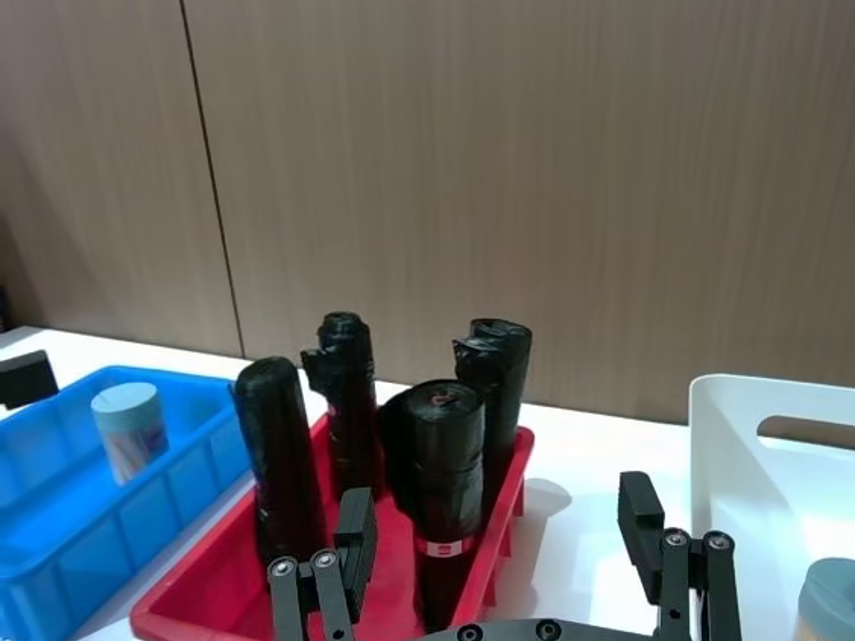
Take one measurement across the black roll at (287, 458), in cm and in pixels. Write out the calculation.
True size ≈ 3.7 cm
Endpoints: (252, 464), (312, 455)
Apparent size = sqrt((312 - 252)^2 + (464 - 455)^2) = 61 px
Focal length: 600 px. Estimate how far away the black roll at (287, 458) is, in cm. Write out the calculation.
Distance from the camera = focal length * true size / apparent size = 600 * 3.7 / 61 = 36.4 cm
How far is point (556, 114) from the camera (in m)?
0.542
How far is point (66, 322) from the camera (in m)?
0.836
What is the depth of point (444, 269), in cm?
63.3
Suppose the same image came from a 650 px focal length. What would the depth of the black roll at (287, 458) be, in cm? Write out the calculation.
Distance from the camera = focal length * true size / apparent size = 650 * 3.7 / 61 = 39.4 cm
